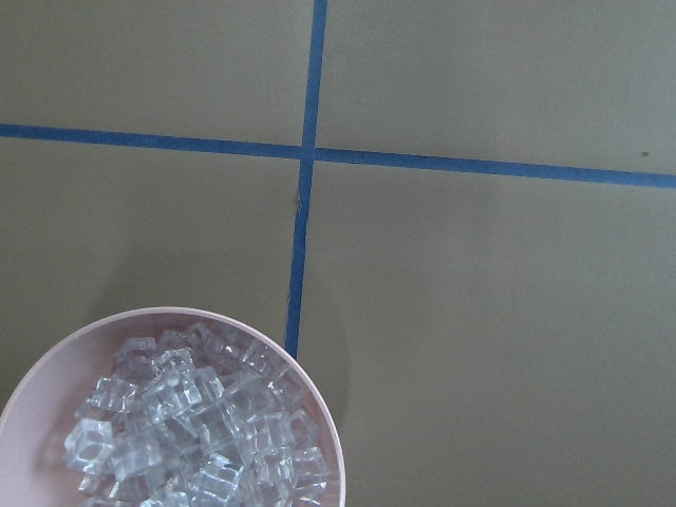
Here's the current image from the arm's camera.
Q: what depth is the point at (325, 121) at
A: 0.380 metres.
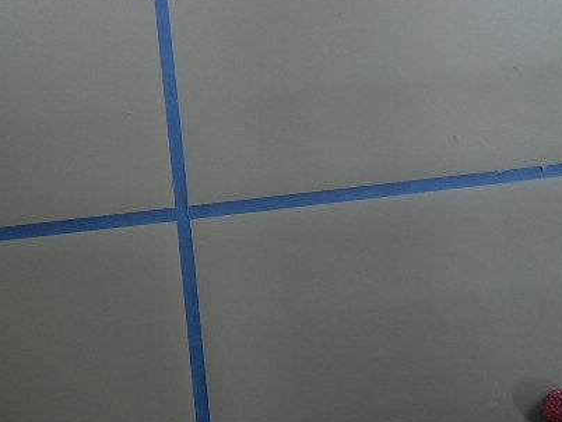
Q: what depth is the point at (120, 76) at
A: 0.483 metres.
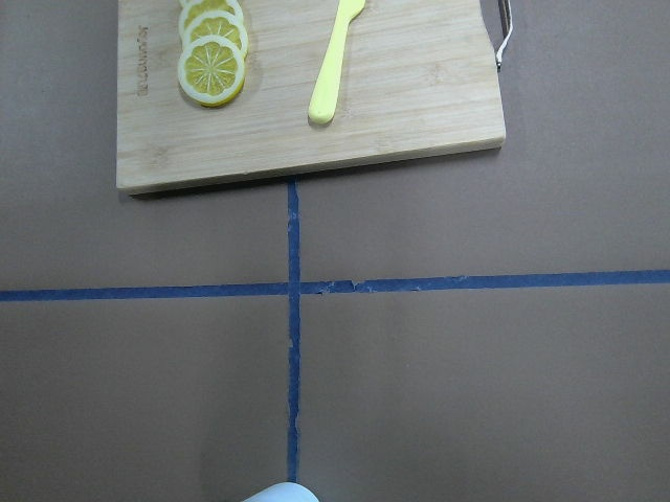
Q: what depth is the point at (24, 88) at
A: 0.476 metres.
